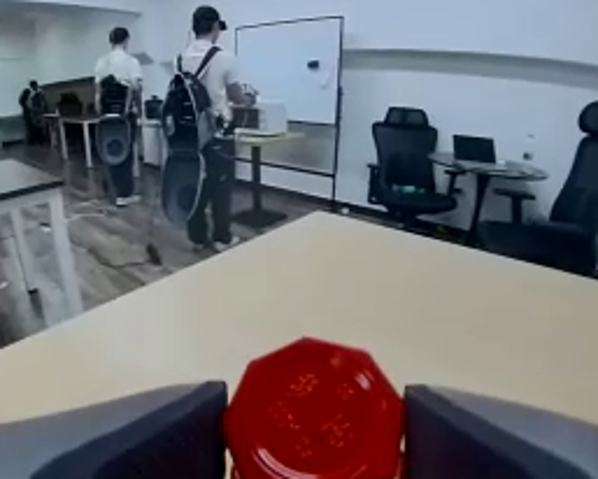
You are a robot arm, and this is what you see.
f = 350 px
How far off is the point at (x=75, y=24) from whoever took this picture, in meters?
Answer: 4.070m
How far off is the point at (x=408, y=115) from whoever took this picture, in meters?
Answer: 2.494m
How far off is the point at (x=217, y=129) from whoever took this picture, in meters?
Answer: 2.028m
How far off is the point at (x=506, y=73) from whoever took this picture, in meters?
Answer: 2.078m
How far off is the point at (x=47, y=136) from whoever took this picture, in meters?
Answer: 4.767m
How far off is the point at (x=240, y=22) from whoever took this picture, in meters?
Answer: 3.185m
